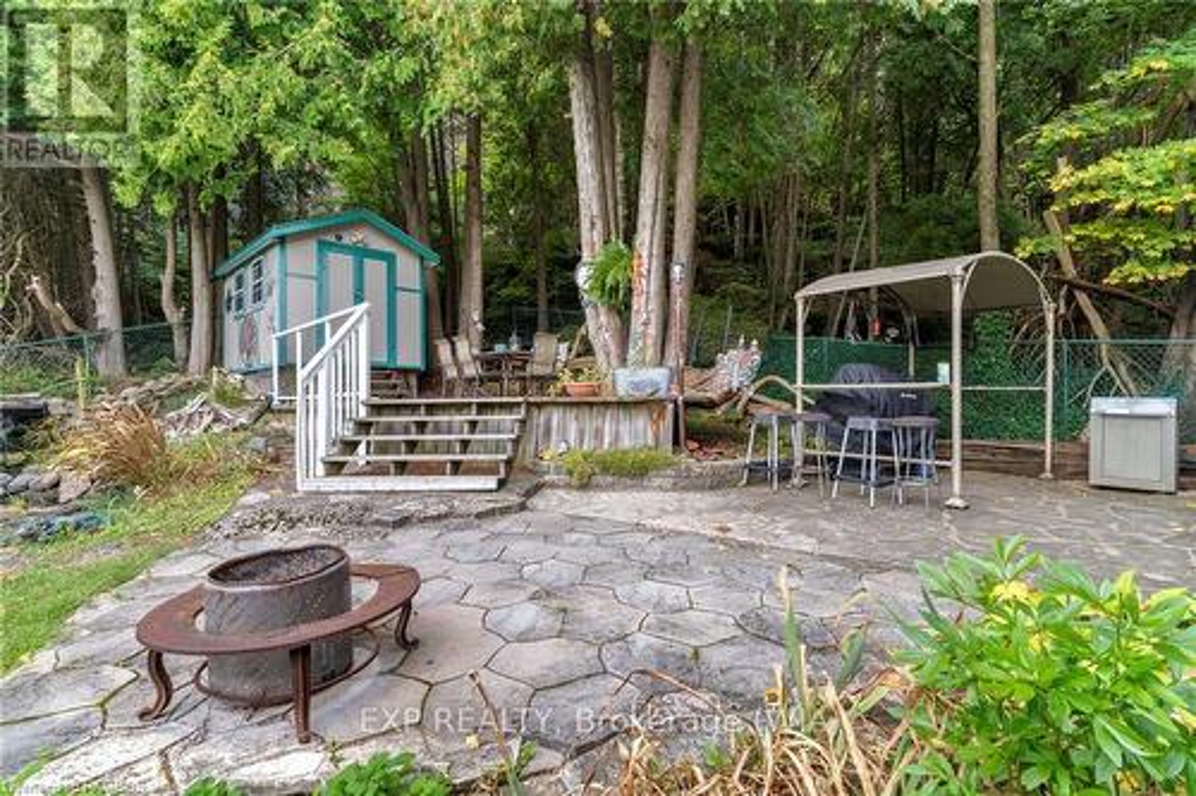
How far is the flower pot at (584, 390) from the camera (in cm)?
610.2
